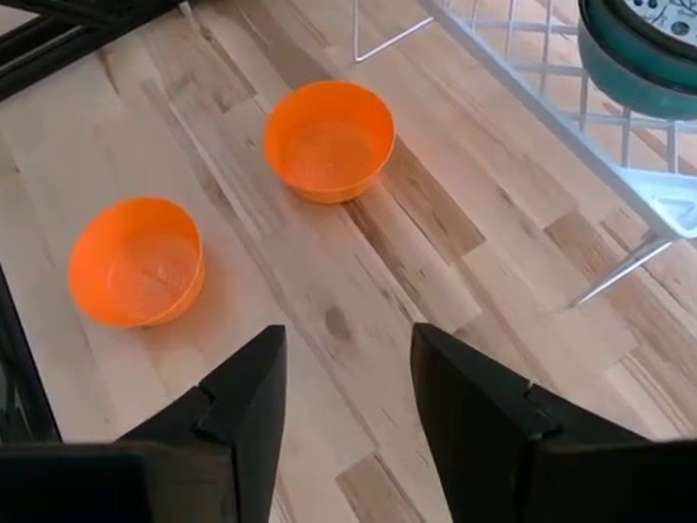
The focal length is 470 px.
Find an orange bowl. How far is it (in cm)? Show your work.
Pixel: (331, 122)
Opposite edges: (278, 105), (379, 172)
Size in the image = √((379 − 278)² + (172 − 105)²) = 121 px
Real size ≈ 11.5 cm
Distance from the camera = focal length × real size / size in the image = 470 × 11.5 / 121 = 44.7 cm
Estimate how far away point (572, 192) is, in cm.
42.6
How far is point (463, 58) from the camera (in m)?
0.496
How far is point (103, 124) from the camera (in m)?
0.529
